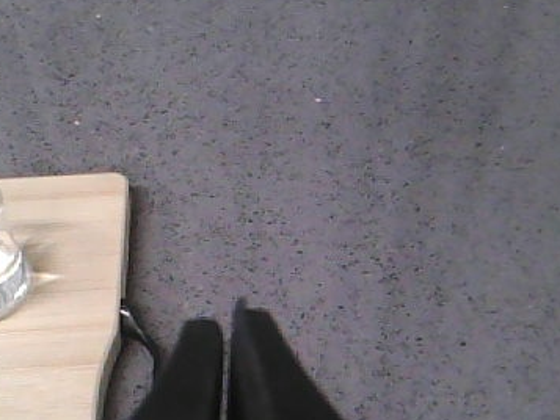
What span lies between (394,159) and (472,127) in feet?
0.185

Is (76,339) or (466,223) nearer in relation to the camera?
(76,339)

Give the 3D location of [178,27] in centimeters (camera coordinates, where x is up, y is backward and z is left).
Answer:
(13.1, -54.0, 7.3)

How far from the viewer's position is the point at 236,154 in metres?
0.461

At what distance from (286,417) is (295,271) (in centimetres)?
32.2

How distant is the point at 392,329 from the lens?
0.386 meters

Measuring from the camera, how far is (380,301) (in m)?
0.397

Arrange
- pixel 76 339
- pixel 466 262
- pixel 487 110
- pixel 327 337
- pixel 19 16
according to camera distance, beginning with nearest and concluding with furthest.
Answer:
pixel 76 339, pixel 327 337, pixel 466 262, pixel 487 110, pixel 19 16

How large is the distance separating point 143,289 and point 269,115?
0.146 m

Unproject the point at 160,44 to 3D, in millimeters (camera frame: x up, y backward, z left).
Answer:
(116, -527, 83)

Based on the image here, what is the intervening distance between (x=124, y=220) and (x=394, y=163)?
162mm

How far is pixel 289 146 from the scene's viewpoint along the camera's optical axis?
1.525 feet

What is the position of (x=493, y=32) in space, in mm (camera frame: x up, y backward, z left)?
(123, -534, -146)

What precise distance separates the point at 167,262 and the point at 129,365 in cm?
6.2

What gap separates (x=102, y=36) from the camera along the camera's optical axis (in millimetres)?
533

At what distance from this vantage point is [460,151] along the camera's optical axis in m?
0.463

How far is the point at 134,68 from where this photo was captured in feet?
1.678

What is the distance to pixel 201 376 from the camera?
0.307 feet

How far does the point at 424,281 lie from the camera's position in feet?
1.326

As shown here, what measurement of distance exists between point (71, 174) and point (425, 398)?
0.721ft

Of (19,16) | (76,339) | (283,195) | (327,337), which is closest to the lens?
(76,339)

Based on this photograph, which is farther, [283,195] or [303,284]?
[283,195]
